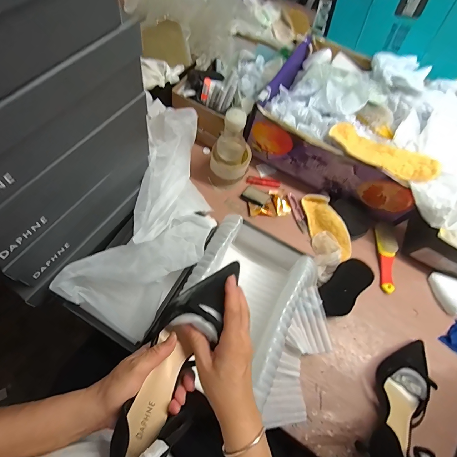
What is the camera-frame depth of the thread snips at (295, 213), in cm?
65.5
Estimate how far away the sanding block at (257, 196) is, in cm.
66.6
